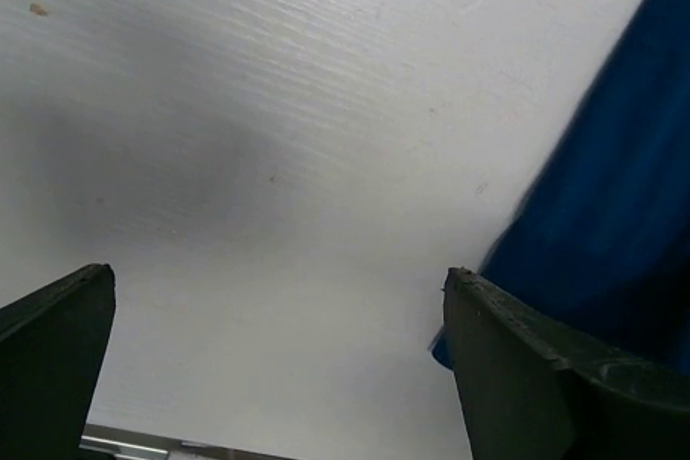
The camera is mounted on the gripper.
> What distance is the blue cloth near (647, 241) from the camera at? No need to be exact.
30 cm.
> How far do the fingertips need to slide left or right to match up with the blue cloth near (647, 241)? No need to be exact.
18 cm to the right.
